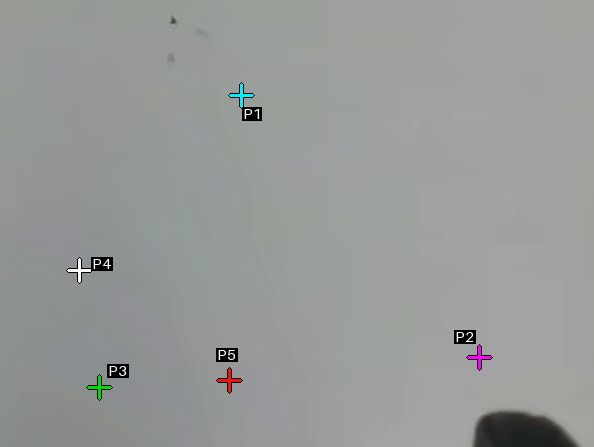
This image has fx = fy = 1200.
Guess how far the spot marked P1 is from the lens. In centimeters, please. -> 54.7 centimetres
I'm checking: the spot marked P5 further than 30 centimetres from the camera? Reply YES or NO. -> YES
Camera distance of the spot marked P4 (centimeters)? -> 50.4 centimetres
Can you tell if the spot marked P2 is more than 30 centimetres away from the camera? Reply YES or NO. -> YES
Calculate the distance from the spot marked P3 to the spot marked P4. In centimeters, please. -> 5.2 centimetres
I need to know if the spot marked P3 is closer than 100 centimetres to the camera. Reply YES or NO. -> YES
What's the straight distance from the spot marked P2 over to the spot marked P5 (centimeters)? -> 10.2 centimetres
